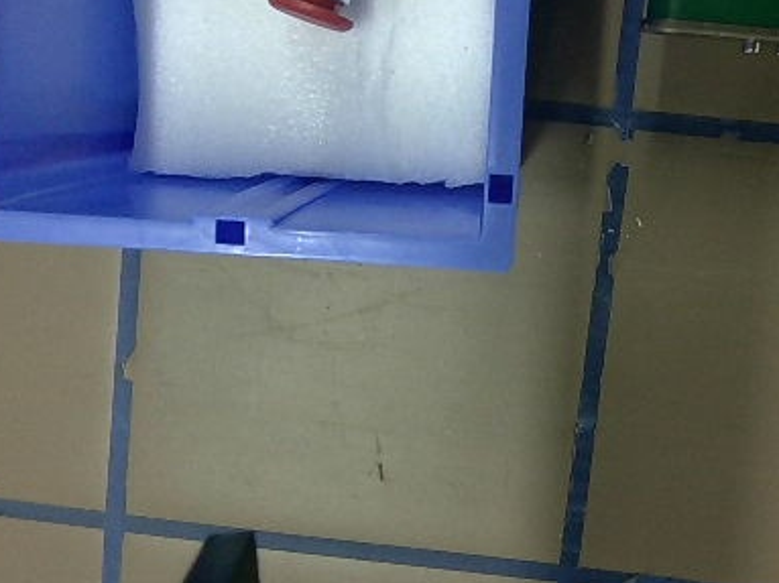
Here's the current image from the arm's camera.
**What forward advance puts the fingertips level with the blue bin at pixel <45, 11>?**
roughly 21.8 centimetres

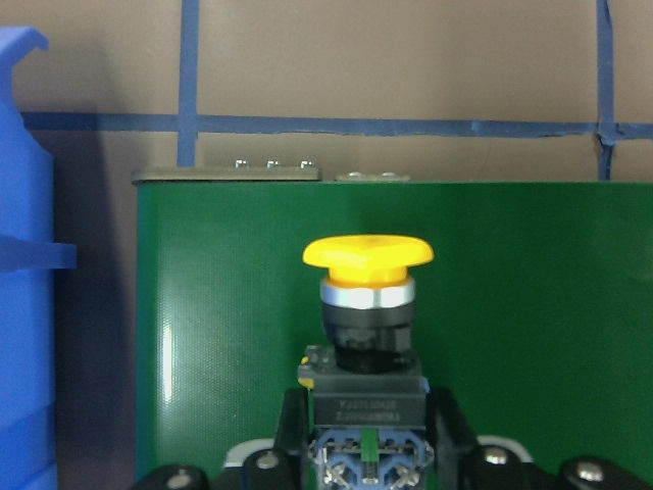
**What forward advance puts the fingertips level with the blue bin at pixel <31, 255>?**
roughly 6.0 centimetres

